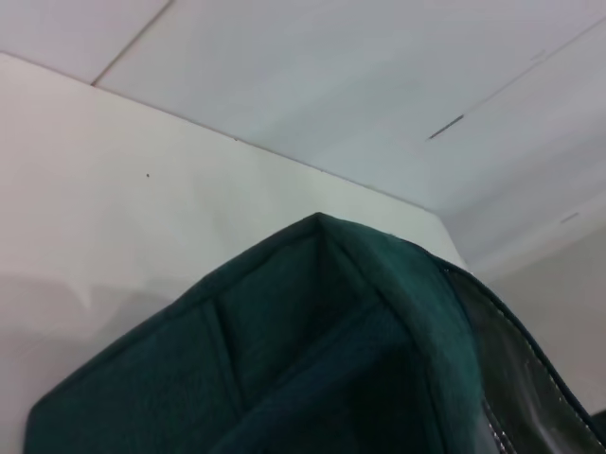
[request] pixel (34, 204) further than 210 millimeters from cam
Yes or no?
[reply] Yes
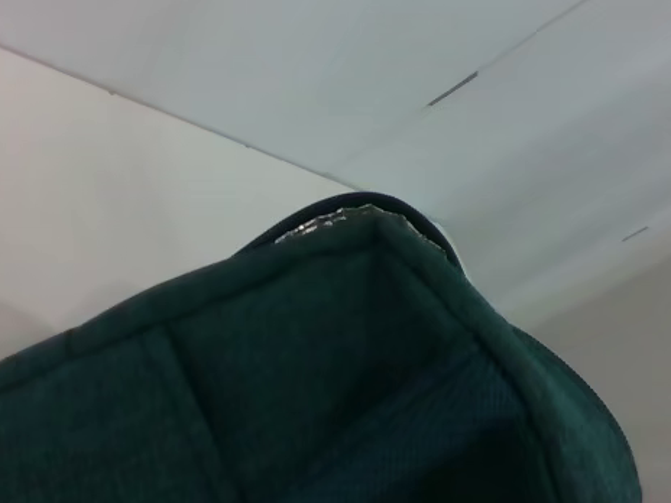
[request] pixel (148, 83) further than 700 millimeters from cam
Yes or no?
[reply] No
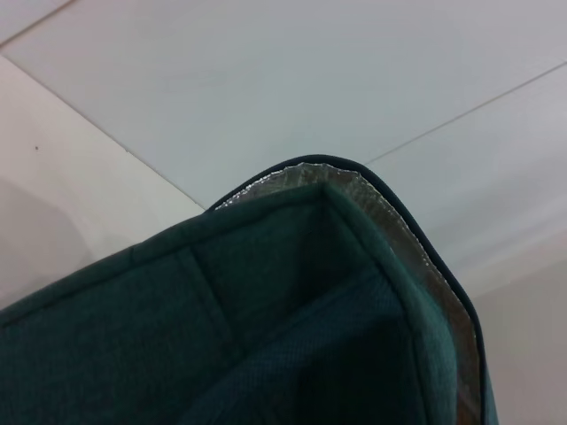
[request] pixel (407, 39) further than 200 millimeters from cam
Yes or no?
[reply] Yes
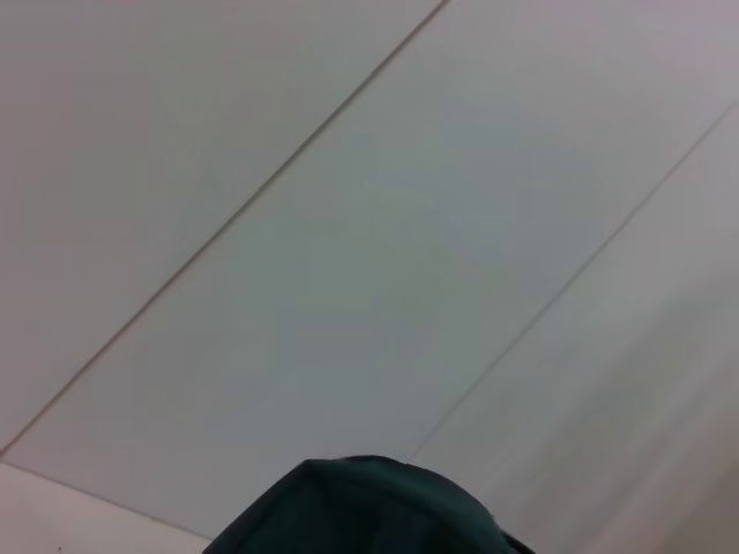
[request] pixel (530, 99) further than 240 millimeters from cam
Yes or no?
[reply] Yes
